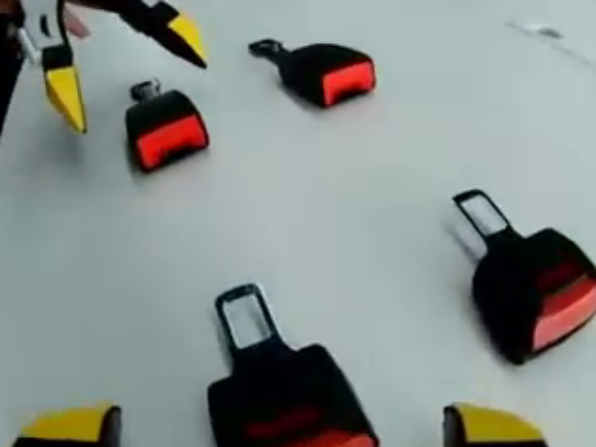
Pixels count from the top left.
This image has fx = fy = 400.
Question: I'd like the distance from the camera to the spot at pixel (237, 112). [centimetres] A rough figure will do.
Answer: 29 centimetres.

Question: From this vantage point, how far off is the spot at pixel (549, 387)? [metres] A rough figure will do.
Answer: 0.13 metres.

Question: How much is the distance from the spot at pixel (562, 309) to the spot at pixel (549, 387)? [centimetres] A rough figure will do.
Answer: 3 centimetres.

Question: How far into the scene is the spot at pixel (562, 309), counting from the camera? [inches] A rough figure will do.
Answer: 5 inches.

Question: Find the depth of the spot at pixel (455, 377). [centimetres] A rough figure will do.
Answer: 14 centimetres.

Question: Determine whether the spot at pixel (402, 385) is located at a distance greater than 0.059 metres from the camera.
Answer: Yep.

